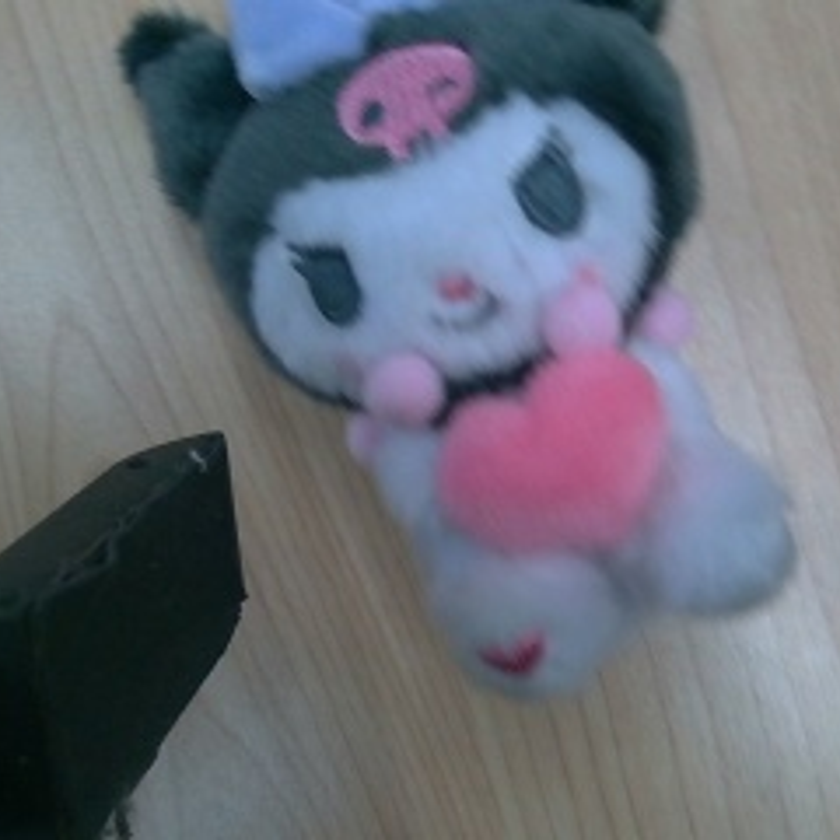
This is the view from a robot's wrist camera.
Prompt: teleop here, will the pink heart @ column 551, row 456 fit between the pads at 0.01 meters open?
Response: No

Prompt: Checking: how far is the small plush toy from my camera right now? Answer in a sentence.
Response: Seen from the camera, the small plush toy lies at a depth of 0.098 meters.

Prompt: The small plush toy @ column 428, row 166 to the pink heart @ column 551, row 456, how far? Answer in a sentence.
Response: The vector from the small plush toy @ column 428, row 166 to the pink heart @ column 551, row 456 has a length of 0.040 meters.

